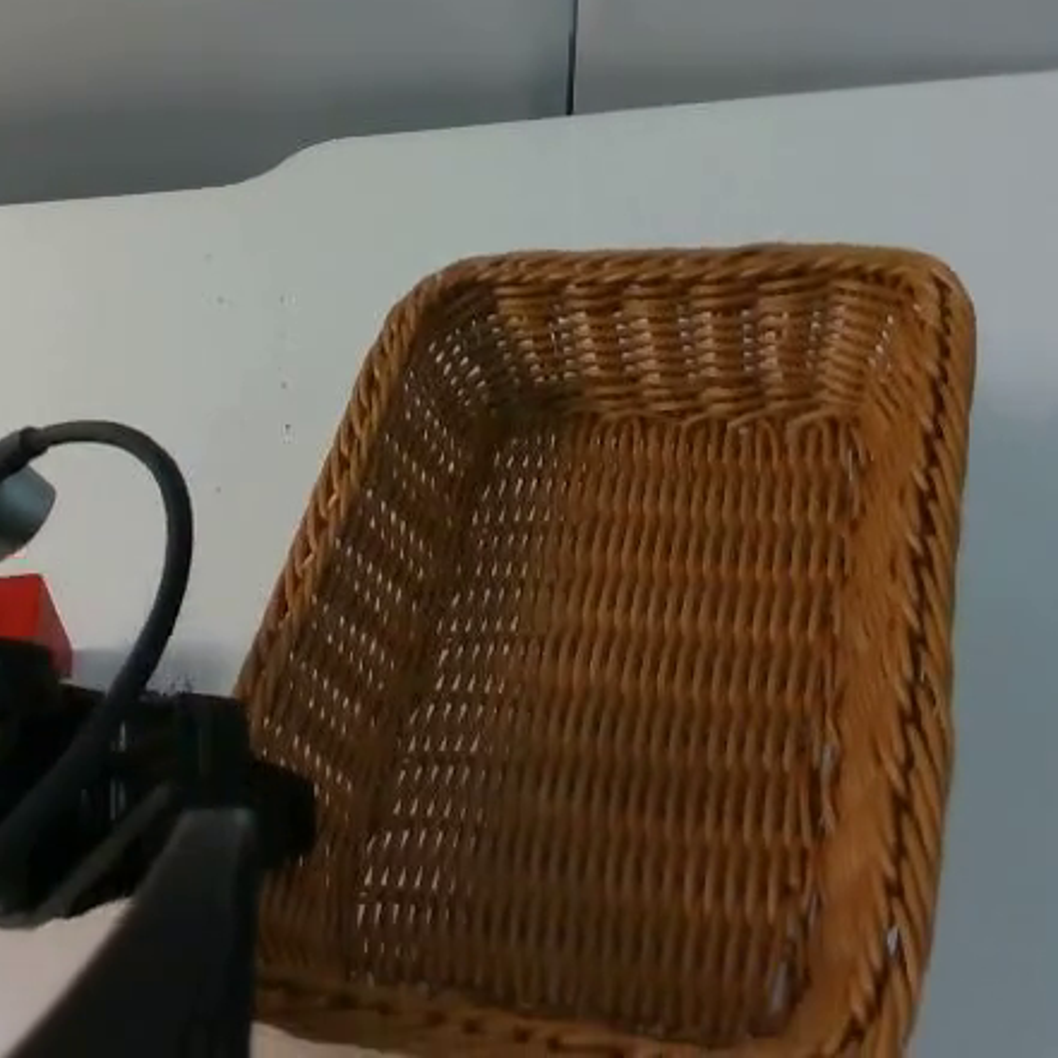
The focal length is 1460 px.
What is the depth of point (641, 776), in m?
0.484
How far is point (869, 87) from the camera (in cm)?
75.6
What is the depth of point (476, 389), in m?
0.586
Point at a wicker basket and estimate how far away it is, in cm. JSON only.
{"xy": [600, 656], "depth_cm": 52.0}
